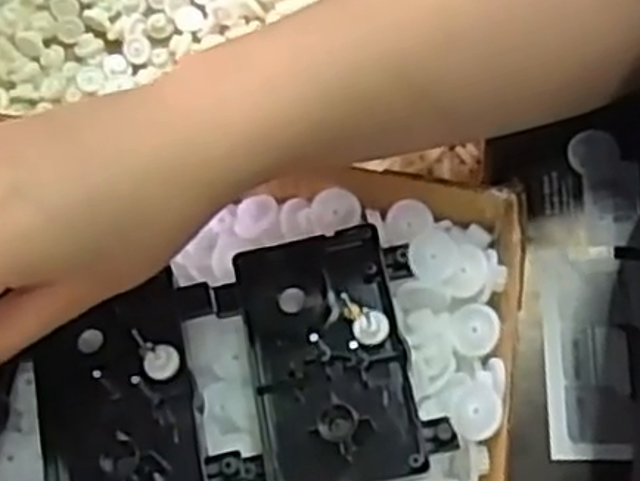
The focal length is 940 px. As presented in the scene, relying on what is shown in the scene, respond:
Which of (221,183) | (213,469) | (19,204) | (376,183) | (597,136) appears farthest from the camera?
(597,136)

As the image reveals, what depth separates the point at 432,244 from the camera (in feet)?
1.248

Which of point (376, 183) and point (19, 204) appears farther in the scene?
point (376, 183)

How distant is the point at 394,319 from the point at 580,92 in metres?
0.112

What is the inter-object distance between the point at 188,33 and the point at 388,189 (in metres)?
0.134

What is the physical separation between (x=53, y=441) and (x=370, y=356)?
13.0 cm

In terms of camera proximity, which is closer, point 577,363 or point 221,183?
point 221,183

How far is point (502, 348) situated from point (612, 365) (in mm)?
67

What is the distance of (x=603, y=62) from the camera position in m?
0.349

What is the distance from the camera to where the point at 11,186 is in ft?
0.938

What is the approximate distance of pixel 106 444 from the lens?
1.191ft

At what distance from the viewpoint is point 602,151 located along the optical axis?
0.437m

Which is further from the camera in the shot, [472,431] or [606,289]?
[606,289]

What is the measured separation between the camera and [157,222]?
1.015ft

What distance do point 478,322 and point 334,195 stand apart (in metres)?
0.079

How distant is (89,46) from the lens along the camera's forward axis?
0.446 m

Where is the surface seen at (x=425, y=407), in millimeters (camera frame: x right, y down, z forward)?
(42, 67, 378)

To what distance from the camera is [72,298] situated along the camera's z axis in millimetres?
313

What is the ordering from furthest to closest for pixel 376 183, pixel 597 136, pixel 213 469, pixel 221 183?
1. pixel 597 136
2. pixel 376 183
3. pixel 213 469
4. pixel 221 183

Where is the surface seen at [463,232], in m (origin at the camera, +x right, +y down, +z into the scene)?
(0.061, -0.003, 0.399)

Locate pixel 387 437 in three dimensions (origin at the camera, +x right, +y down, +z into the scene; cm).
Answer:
(2.6, 7.5, 35.8)

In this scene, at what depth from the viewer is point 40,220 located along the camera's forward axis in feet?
0.937

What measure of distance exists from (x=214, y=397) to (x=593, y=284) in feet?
0.575
